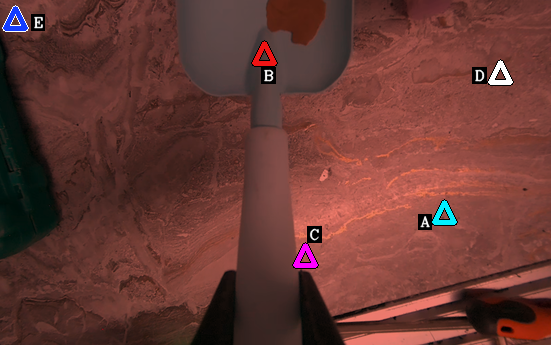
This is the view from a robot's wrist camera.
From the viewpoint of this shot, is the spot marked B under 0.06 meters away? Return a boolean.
False
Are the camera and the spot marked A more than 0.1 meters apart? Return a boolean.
True
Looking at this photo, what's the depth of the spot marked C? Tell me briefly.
Approximately 0.217 meters.
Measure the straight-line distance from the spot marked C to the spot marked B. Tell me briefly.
0.172 meters
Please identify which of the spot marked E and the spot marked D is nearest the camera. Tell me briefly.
The nearer one is the spot marked D.
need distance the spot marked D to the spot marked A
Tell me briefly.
Looks like 0.110 meters.
